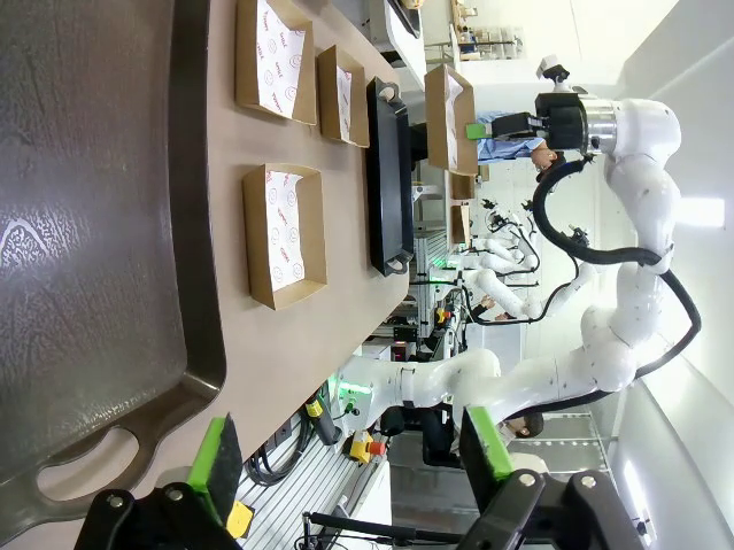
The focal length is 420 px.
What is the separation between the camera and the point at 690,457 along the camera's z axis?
207.0 centimetres

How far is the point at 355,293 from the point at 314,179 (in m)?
0.261

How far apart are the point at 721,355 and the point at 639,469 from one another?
1529 millimetres

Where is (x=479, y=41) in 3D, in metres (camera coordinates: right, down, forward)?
(1.221, -2.538, 3.918)

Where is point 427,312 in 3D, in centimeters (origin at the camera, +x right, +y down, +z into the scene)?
(37.4, 23.2, 252.8)

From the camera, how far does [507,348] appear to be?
2.553 metres

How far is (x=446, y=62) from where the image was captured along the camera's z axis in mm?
3792

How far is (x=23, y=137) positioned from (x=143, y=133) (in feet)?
0.330

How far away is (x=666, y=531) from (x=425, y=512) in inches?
88.07

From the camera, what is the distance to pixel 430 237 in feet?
8.976

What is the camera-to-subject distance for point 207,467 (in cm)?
9.6

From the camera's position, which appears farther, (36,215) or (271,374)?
(271,374)

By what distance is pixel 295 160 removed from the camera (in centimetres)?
49.8

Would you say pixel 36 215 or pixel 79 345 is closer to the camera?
pixel 36 215

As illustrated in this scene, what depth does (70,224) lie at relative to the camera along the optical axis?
0.205m

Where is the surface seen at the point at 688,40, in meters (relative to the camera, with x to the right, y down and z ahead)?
(2.299, -1.689, 1.963)

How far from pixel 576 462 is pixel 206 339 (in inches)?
178.07

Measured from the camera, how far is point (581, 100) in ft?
1.723

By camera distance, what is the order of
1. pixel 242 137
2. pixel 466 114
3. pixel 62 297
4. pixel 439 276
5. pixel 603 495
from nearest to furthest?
pixel 603 495 → pixel 62 297 → pixel 242 137 → pixel 466 114 → pixel 439 276

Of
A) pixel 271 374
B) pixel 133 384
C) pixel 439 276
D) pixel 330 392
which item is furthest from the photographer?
pixel 439 276

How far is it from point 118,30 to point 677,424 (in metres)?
3.544

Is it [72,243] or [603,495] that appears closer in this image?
[603,495]

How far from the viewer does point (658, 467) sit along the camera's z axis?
2493 mm
